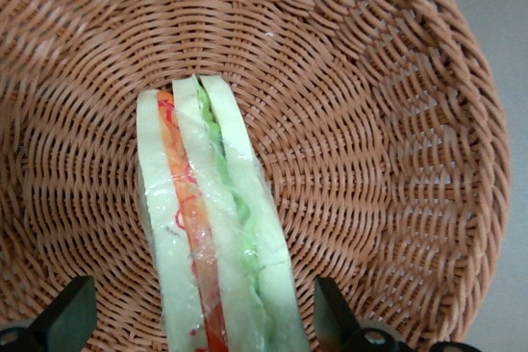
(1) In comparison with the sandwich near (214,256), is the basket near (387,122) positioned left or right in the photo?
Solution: Right.
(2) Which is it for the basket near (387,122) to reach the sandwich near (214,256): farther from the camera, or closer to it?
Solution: Closer.
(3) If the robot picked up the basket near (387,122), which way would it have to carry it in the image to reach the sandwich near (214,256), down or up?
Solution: Down.
